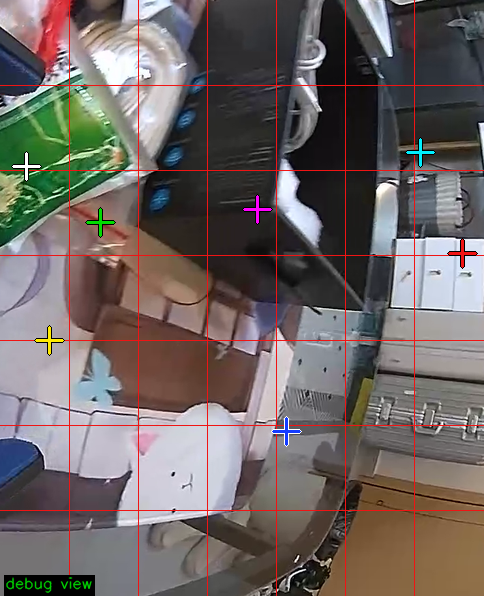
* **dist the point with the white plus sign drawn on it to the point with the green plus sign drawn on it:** 5.1cm.
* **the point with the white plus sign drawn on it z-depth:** 12.0cm.
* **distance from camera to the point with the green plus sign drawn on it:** 16.9cm.
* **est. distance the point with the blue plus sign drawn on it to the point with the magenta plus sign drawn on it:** 28.3cm.
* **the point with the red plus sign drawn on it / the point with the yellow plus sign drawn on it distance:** 201.1cm.
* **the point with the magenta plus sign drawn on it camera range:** 14.6cm.
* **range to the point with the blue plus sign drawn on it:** 37.9cm.
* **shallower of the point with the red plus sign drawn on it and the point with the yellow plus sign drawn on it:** The point with the yellow plus sign drawn on it.
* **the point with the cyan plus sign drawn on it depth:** 223.0cm.
